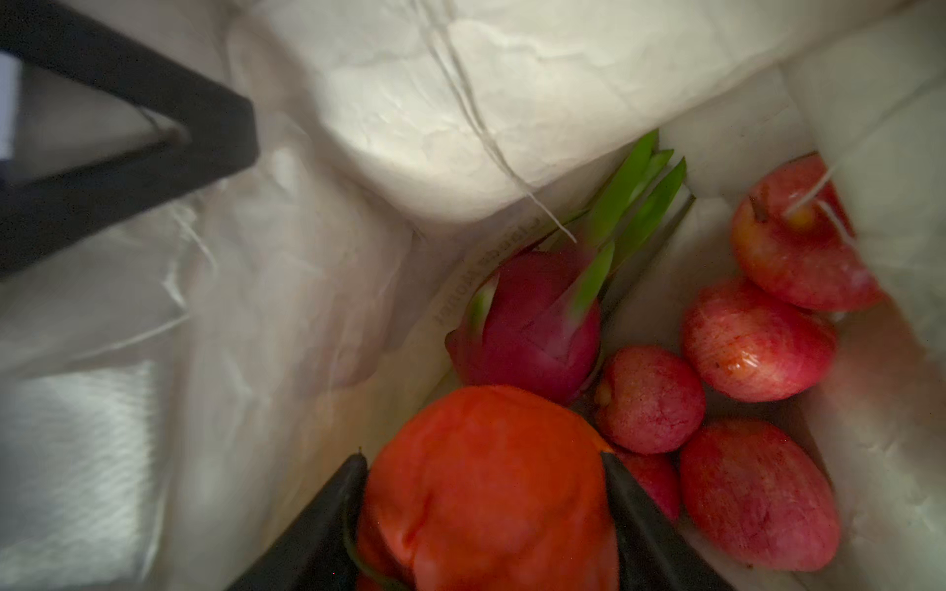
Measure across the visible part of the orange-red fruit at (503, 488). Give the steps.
True size ~ 5.8 cm
Edge pixels: (366, 488), (606, 488)
Size in pixels = 606 - 366 = 240 px
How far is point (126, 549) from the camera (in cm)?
7.3
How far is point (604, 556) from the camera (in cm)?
7.4
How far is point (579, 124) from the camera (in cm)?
8.7
